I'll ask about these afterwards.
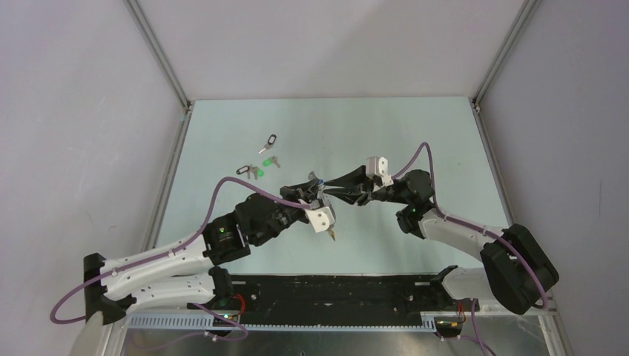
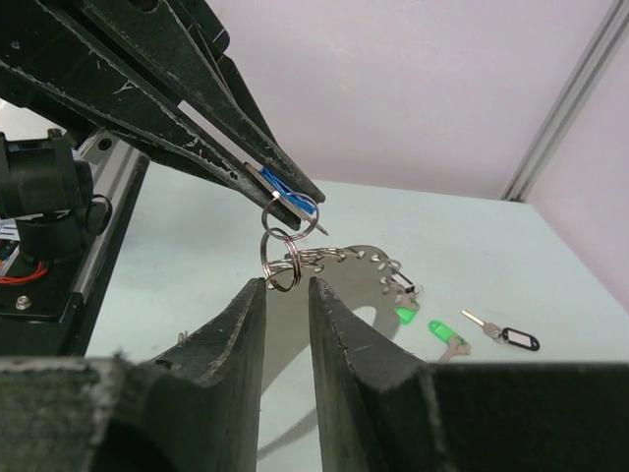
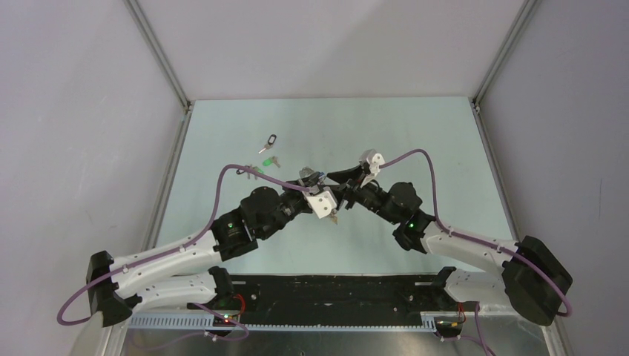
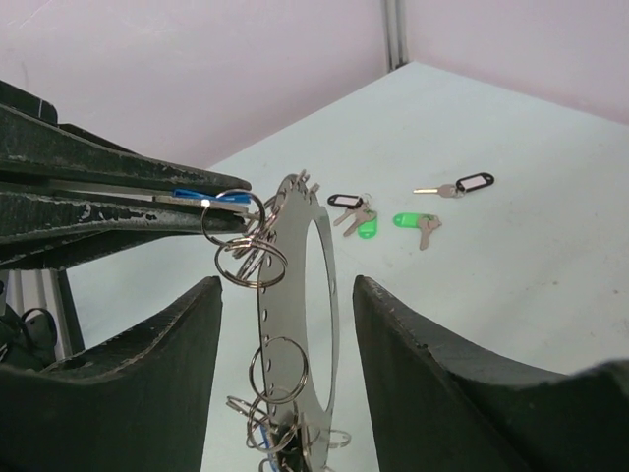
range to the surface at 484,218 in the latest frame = 19.3 inches
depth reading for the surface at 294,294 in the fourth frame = 5.9 inches
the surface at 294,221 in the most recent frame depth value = 6.2 inches
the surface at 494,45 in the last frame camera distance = 26.1 inches
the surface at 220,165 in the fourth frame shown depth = 26.9 inches
